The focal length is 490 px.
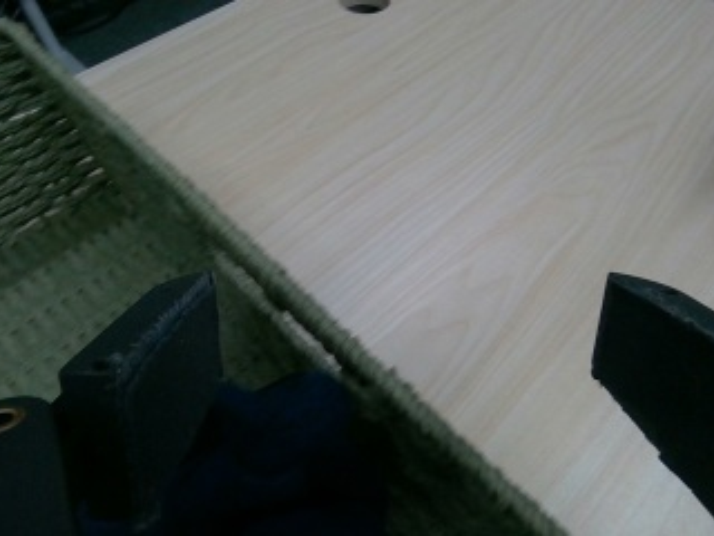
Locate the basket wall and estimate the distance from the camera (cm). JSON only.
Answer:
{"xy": [340, 340], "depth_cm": 14.5}

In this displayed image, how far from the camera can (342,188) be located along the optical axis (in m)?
0.332

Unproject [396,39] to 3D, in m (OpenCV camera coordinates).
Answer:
(0.035, -0.203, 0.428)

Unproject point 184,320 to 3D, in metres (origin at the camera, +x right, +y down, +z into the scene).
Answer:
(-0.029, 0.009, 0.081)

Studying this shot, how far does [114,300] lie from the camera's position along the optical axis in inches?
10.99

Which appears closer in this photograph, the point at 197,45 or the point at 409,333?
the point at 409,333

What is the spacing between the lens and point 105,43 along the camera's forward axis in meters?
1.621

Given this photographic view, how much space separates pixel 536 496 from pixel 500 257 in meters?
0.137

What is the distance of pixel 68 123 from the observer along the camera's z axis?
0.908 ft

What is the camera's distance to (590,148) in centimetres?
35.6

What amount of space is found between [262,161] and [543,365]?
0.228 metres

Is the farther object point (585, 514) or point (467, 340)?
point (467, 340)

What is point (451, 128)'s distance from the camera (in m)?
0.365

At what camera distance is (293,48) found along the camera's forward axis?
42.1 centimetres

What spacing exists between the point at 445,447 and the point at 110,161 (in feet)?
0.752

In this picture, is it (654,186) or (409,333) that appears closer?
(409,333)

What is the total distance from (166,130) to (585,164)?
310 millimetres

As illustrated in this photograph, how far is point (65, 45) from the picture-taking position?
1606 millimetres
